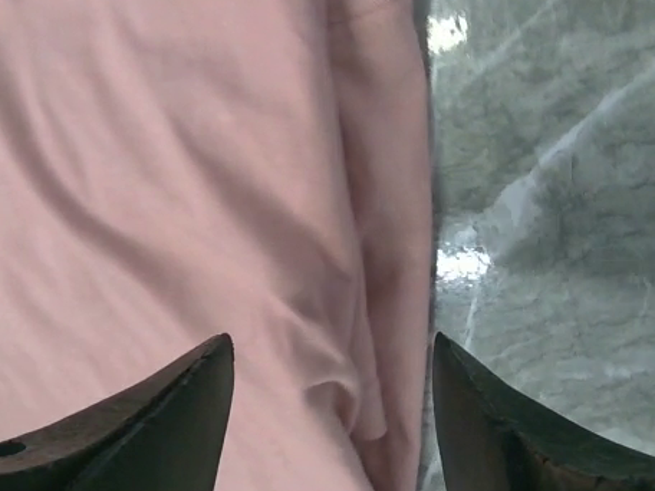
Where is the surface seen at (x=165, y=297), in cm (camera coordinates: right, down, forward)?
(-5.7, 1.9, 20.3)

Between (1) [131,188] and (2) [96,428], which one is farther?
(1) [131,188]

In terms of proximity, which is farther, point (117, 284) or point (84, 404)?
point (84, 404)

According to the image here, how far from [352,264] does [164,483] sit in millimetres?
93

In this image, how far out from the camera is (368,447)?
204mm

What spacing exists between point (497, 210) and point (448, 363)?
6.3 cm

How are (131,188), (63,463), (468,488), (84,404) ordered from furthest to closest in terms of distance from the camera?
(84,404) → (131,188) → (468,488) → (63,463)

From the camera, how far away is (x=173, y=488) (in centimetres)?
9.9

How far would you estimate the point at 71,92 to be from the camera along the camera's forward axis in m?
0.192

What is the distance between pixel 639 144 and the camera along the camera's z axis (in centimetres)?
14.4

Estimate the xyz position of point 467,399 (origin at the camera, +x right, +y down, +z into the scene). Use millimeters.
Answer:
(25, 28, 99)

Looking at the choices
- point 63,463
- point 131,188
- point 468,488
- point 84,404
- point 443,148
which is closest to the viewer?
point 63,463

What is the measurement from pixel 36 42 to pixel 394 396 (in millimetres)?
170

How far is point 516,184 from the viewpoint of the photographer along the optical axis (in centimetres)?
16.1

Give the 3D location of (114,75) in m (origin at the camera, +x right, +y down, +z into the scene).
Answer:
(-0.066, -0.053, 0.181)

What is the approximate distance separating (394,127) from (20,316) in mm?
180

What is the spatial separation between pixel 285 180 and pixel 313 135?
16 mm

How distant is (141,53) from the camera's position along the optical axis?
0.175m

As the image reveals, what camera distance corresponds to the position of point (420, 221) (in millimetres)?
177

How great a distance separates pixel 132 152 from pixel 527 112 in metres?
0.124

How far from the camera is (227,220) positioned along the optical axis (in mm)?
177

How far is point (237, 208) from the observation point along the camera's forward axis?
174 mm
